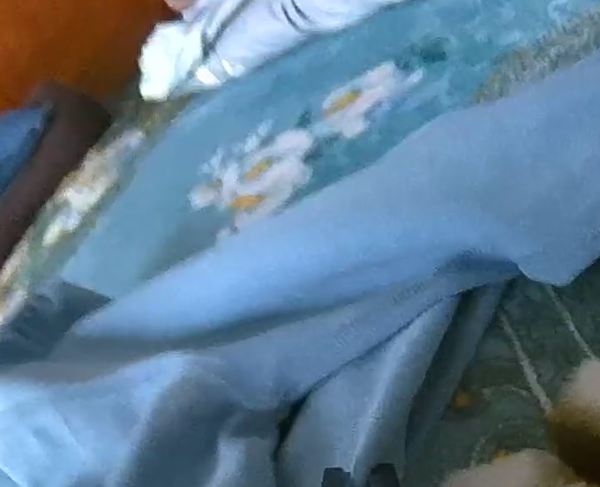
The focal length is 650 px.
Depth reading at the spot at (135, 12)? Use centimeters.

Approx. 129.6 centimetres

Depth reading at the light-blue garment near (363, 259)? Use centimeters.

Approx. 21.3 centimetres

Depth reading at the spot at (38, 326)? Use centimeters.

Approx. 34.7 centimetres

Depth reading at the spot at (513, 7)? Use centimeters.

Approx. 35.9 centimetres

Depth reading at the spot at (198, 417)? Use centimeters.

Approx. 20.7 centimetres

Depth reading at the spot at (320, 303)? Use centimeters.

Approx. 22.0 centimetres

